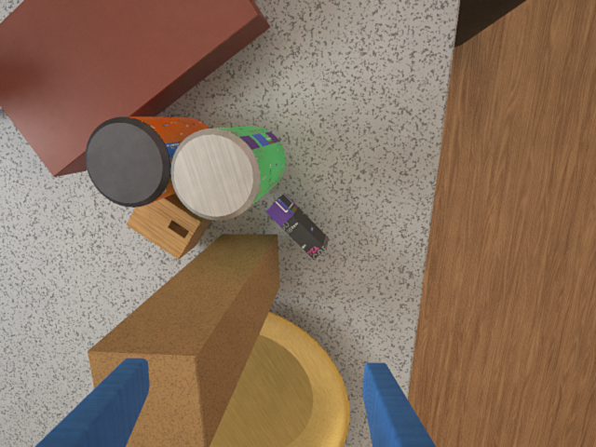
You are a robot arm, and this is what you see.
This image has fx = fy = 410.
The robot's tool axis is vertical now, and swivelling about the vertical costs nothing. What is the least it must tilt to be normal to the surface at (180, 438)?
0°
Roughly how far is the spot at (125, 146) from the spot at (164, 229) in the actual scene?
0.11 m
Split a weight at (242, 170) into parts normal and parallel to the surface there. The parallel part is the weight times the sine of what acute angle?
0°
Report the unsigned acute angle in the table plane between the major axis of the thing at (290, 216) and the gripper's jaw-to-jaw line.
43°
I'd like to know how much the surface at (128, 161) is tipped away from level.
0°
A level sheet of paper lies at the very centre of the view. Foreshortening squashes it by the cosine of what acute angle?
16°
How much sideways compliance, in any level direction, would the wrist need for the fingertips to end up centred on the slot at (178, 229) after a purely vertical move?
0.13 m
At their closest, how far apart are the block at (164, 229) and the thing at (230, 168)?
0.03 m
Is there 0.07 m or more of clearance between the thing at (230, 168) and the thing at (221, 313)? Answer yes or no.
no
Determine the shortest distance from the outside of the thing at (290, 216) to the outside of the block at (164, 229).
0.06 m
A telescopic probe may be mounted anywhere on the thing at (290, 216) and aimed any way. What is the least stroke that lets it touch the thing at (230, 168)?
0.01 m
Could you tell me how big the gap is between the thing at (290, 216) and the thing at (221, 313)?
0.02 m
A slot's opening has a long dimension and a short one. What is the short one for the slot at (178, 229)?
0.01 m
